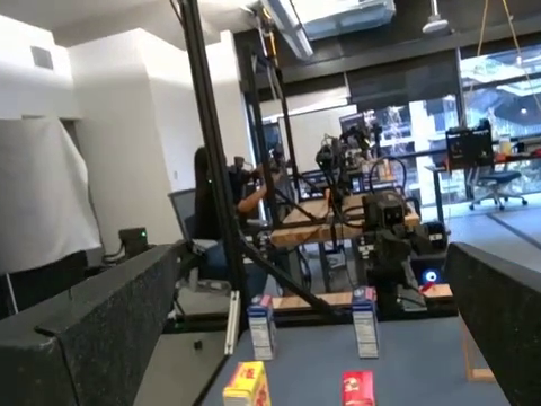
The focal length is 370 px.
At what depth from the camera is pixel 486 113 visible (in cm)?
361.3

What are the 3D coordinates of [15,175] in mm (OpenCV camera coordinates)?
(-1463, -159, 2139)

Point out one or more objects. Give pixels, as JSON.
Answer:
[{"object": "person", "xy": [203, 205]}]

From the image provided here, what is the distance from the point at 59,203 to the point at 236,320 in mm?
1983

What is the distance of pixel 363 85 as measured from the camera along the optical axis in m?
3.829

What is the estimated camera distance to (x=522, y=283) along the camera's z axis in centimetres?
7.5

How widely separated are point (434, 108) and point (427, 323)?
342.5cm

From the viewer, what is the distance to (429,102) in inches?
145.38

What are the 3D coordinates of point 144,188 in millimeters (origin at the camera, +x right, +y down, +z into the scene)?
(-1275, -146, 3780)

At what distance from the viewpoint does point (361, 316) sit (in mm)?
695

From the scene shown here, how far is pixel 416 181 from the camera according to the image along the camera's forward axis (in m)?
3.746

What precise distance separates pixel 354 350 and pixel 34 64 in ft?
12.846

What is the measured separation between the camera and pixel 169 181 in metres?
3.689

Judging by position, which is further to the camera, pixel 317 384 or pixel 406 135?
pixel 406 135

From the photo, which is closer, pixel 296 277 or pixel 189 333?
pixel 189 333

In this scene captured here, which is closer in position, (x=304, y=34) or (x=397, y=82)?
(x=304, y=34)

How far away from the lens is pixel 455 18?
3592mm

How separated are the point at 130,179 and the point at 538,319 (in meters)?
4.020
